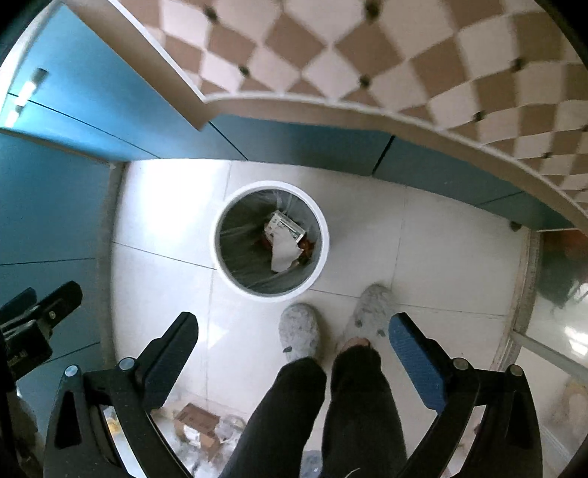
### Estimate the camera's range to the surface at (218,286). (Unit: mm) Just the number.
441

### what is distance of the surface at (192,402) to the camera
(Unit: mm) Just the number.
441

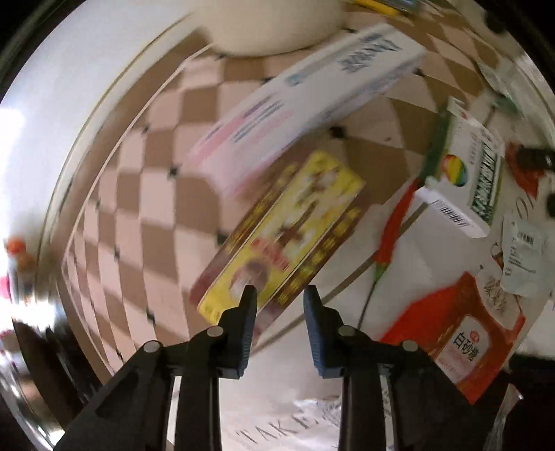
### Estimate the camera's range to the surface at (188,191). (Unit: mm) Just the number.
239

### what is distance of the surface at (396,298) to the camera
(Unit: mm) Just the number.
184

